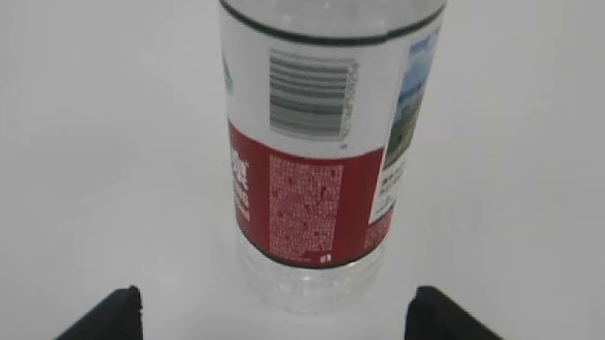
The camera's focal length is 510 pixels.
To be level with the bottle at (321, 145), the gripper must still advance 1.4 inches.
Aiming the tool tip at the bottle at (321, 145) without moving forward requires 0.6 inches to the right and 1.1 inches up.
